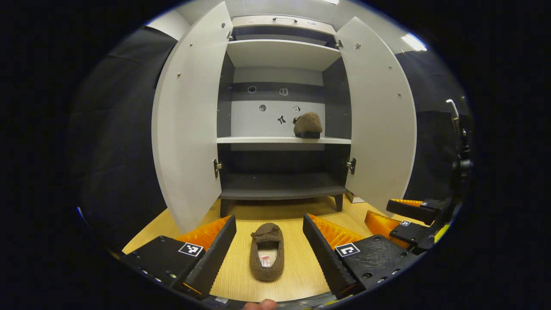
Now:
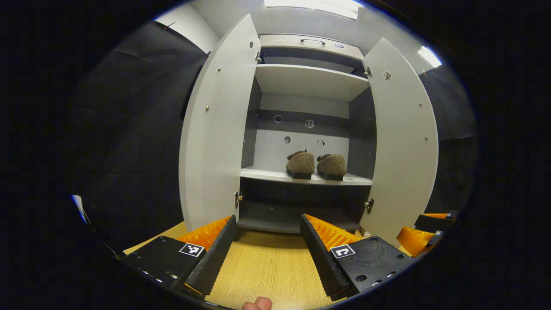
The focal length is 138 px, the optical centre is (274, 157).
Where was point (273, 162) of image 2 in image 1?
[250, 129]
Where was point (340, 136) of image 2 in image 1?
[315, 102]
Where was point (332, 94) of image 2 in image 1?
[305, 65]
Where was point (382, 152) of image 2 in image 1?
[357, 111]
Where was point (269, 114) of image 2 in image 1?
[243, 86]
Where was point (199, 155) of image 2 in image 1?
[174, 113]
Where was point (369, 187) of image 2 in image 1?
[349, 147]
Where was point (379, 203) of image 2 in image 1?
[362, 163]
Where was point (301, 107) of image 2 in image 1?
[273, 78]
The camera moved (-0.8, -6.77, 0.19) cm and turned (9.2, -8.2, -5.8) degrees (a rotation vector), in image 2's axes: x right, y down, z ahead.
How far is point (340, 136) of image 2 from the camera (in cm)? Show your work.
Match in image 1: (315, 102)
Lens distortion: too large to triangulate
Depth by eye ≈ 71.4 cm
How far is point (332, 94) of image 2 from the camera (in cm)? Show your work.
Match in image 1: (305, 65)
Lens distortion: too large to triangulate
Depth by eye ≈ 63.5 cm
